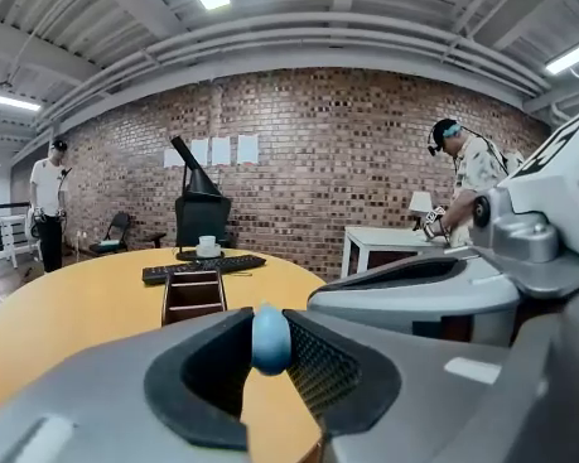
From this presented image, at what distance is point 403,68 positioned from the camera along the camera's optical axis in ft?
4.937

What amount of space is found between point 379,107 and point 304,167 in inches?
38.98

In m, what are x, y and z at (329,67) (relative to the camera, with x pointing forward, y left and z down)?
(1.583, -0.469, -1.690)

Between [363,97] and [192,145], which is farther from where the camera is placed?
[192,145]

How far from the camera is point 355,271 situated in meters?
1.897

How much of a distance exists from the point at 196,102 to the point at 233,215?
1401mm

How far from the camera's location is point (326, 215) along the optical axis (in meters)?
1.840

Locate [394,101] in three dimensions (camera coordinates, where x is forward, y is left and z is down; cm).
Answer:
(160.0, -110.7, -129.7)

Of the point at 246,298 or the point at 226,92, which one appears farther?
the point at 226,92

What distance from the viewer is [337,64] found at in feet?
5.118

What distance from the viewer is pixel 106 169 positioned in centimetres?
197.0

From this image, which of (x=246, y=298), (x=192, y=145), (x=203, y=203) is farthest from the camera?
(x=192, y=145)

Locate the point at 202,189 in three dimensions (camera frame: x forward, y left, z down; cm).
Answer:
(72.7, 36.1, -17.2)

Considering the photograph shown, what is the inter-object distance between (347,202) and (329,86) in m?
1.200

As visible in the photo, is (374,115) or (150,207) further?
(150,207)

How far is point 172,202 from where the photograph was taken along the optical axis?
1960 millimetres

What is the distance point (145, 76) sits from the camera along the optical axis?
1680mm

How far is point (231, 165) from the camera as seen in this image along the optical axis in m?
1.831

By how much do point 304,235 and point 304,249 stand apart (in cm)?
14.2

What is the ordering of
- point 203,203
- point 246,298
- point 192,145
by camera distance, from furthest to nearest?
point 192,145
point 203,203
point 246,298

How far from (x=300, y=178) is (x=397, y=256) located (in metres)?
1.270

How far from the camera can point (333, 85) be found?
1618 mm

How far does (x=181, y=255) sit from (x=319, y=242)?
54.36 inches
